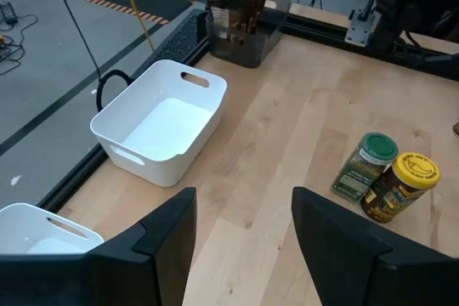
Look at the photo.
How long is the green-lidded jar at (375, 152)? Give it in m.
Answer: around 0.109 m
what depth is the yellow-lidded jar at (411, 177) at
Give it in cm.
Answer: around 31.7 cm
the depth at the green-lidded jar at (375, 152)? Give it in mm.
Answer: around 339 mm
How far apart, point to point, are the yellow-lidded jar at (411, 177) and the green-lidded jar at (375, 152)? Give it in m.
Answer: around 0.047 m
